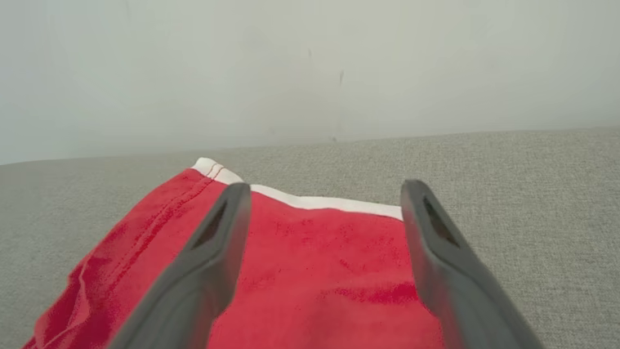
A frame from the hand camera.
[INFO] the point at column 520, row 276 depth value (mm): 197
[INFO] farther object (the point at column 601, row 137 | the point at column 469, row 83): point at column 469, row 83
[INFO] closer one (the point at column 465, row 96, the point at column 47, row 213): point at column 47, row 213
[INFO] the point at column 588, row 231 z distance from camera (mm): 208
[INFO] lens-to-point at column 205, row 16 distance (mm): 504
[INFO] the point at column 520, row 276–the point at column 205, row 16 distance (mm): 461
